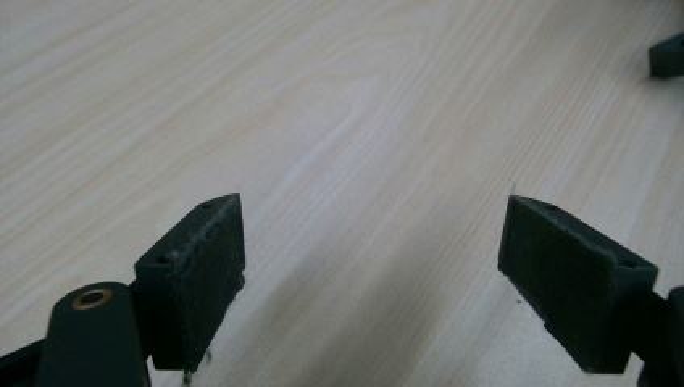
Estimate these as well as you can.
### farther from camera: the spot at (171,150) or the spot at (173,21)?
spot at (173,21)

### Tell me whether the spot at (487,226) is closer to the camera than the spot at (583,133). Answer yes or no.
yes

### Please tell me the depth of the spot at (94,213) as seen from the camera. [millimeters] Number only.
137

### How far off is the spot at (276,281) from whoever took this picture? [millimeters] Number only.
128

### Along the viewing direction, how far away is the spot at (228,34)? [millimeters] Number only.
182

### Tell me the distance between the spot at (171,150) and the spot at (173,21). [millimeters] Number only.
83

